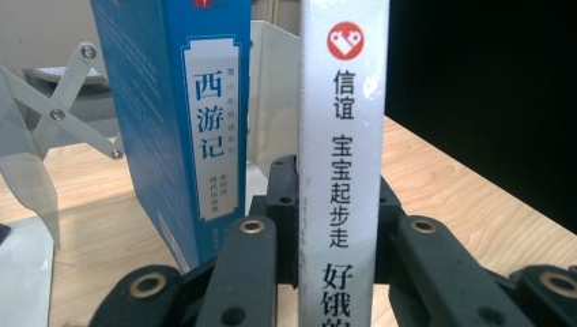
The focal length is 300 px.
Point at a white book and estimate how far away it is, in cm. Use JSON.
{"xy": [344, 25], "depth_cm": 6.1}
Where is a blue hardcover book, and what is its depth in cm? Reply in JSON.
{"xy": [174, 44], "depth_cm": 9.4}
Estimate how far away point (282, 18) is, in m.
1.544
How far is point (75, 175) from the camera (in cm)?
32.4
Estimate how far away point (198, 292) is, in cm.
6.9
